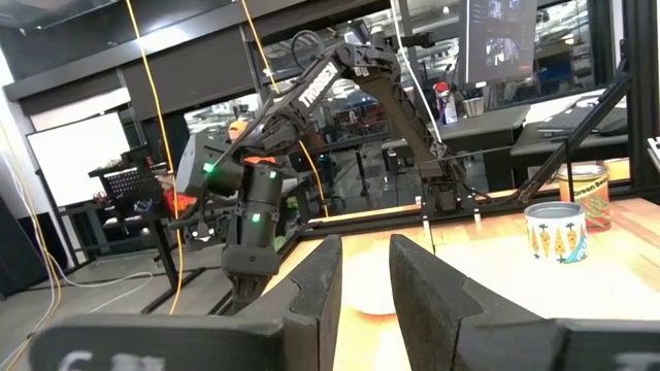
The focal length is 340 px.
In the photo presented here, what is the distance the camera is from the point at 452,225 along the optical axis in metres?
0.72

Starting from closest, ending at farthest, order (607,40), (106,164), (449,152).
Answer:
(449,152)
(106,164)
(607,40)

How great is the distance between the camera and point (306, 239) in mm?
836

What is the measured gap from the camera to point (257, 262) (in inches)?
15.51

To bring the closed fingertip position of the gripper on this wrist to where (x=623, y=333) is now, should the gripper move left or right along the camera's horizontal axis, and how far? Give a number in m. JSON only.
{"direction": "right", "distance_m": 0.020}

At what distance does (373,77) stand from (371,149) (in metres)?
2.92

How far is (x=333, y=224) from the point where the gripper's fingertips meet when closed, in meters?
0.77

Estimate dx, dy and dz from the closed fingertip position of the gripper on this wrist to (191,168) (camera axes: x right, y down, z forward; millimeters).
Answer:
(-176, -43, 280)

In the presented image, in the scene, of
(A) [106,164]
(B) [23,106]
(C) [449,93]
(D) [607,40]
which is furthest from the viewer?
(B) [23,106]

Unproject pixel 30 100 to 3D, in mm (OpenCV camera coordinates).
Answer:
(-3433, -1006, 3745)

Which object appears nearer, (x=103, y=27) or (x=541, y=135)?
(x=541, y=135)

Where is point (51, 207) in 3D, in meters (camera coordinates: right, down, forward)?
(-3.080, 0.203, 3.602)

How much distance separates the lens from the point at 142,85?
11.355ft

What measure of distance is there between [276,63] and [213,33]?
674mm

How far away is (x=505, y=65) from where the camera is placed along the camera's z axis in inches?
44.52

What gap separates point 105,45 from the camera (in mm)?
3532

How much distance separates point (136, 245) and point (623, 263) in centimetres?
435.7

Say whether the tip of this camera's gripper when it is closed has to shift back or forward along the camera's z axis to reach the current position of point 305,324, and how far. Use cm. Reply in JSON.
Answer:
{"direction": "back", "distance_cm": 6.1}

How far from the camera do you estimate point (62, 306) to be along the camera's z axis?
3208 millimetres

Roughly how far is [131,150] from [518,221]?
2.23 metres

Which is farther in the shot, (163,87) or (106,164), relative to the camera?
(163,87)

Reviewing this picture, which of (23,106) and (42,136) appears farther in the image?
(23,106)

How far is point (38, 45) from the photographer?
3.64 metres

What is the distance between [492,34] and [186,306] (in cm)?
269.5

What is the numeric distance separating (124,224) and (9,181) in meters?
2.55

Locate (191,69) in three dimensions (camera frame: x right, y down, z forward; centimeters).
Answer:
(-147.1, -124.1, 344.1)

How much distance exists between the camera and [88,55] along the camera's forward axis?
11.725ft
